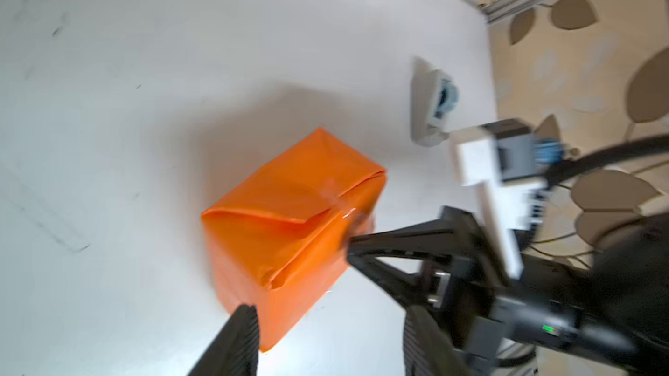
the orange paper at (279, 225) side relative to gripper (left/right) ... Left
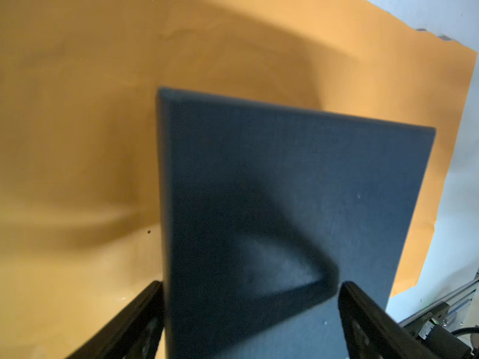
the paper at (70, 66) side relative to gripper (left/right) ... Left
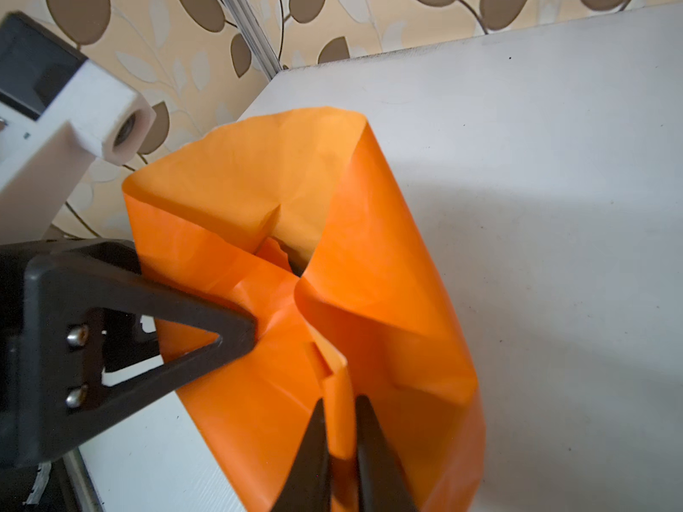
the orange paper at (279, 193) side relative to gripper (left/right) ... Left
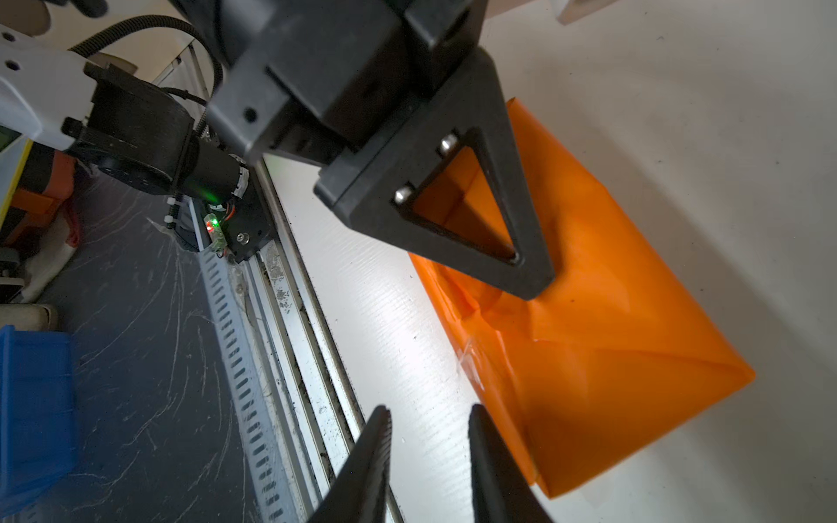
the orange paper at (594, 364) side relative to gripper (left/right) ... Right
